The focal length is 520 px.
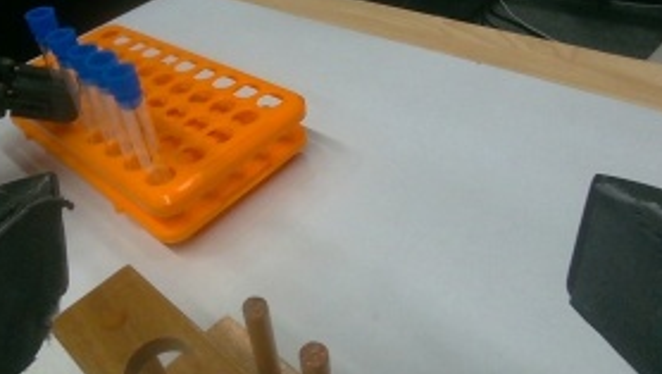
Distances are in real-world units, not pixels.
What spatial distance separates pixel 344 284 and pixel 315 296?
1.7 centimetres

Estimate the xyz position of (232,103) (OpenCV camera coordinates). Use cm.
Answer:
(-6.6, -5.5, 33.5)

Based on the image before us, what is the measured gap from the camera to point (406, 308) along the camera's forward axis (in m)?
0.27

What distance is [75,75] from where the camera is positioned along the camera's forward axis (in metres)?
0.27

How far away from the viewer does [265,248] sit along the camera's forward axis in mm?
302

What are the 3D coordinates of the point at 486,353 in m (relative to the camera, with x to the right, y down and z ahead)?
(0.069, 0.075, 0.249)

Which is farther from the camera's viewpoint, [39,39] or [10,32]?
[10,32]

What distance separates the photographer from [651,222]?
7.6 centimetres

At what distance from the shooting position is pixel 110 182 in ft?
0.99

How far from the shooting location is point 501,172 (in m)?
0.34

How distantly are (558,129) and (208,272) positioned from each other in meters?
0.25

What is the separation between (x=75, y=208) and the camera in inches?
13.32

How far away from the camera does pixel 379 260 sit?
292 millimetres

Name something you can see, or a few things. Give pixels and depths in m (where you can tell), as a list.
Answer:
- wooden rack [163, 368]
- orange rack [198, 146]: 0.302 m

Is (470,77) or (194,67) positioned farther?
(470,77)

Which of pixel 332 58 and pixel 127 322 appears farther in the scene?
pixel 332 58

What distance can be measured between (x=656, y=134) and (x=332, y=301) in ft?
0.78

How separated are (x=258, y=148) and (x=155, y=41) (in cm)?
17.2
